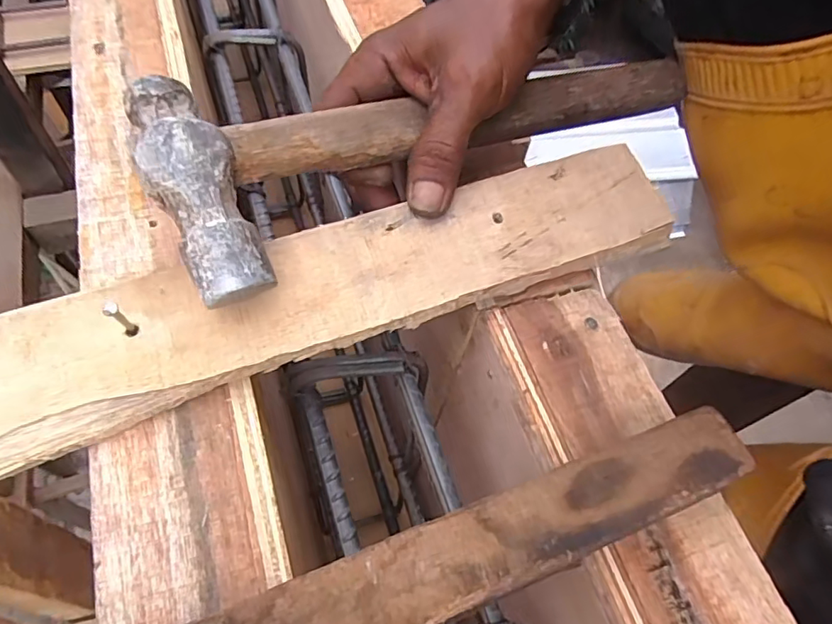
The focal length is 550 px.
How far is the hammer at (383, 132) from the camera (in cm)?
27.1
